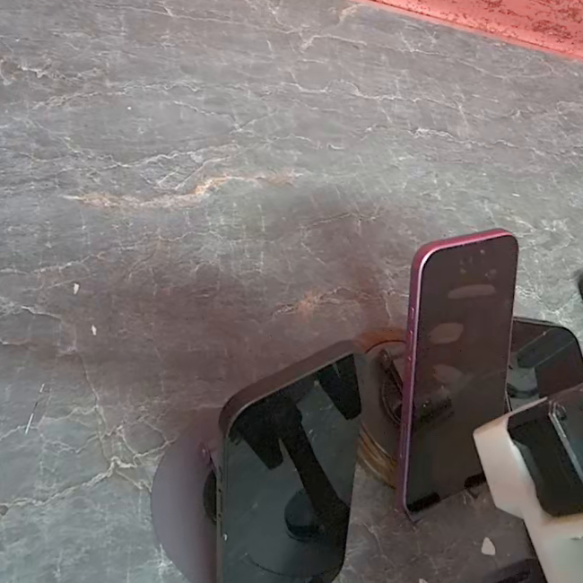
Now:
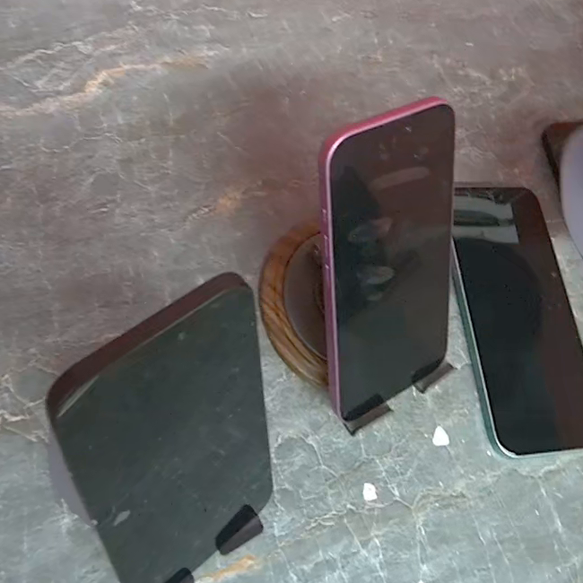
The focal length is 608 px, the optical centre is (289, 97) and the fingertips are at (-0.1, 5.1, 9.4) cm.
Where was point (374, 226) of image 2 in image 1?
[449, 329]
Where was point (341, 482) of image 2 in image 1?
[398, 573]
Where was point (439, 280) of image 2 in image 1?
[495, 396]
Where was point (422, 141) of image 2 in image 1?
[492, 263]
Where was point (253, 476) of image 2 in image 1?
[328, 550]
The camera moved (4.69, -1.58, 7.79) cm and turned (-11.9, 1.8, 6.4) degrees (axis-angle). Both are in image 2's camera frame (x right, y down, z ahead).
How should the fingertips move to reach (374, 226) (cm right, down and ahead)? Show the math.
Same point in image 1: (449, 329)
Lens distortion: small
Without the rotation = (449, 329) rotated by (11.9, -1.8, -6.4) degrees = (438, 175)
Shift in x = 438 − 374 = 64 px
Pixels from centre = 438 − 289 = 149 px
Depth = (focal length × move right − pixels from centre × move ahead) ÷ shift = (608 × 4.69 − 149 × 7.79) ÷ 64 = (2851.52 − 1160.71) ÷ 64 = 1690.81 ÷ 64 = 26.4 cm
Right of the camera ≈ 3.7 cm
Down from the camera ≈ 5.2 cm
Offset = (right, down, depth) − fingertips = (3.7, 5.2, 26.4) − (-0.1, 5.1, 9.4) = (3.8, 0.1, 17.0) cm
Between the fingers? no
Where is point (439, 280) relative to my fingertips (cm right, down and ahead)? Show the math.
Same point in image 1: (495, 396)
Lens distortion: small, but non-square pixels can throw off triangulation
Depth ≈ 30.1 cm
Right of the camera ≈ 7.4 cm
Down from the camera ≈ 8.5 cm
Offset = (right, down, depth) − fingertips = (7.4, 8.5, 30.1) − (-0.1, 5.1, 9.4) = (7.5, 3.4, 20.7) cm
Between the fingers? no
